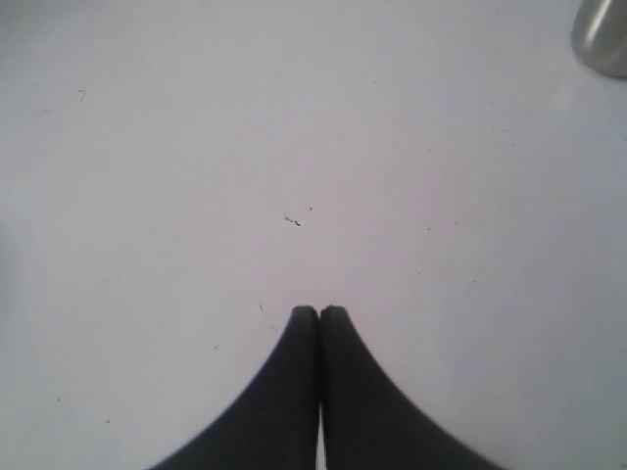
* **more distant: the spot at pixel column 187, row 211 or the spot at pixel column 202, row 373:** spot at pixel column 187, row 211
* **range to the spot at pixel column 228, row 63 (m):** 0.470
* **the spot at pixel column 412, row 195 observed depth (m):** 0.349
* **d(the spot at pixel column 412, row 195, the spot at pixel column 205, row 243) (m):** 0.153
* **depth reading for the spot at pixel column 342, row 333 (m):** 0.100
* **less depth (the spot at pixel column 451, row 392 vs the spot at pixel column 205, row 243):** spot at pixel column 451, row 392
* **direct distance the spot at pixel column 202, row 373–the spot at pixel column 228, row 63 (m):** 0.303
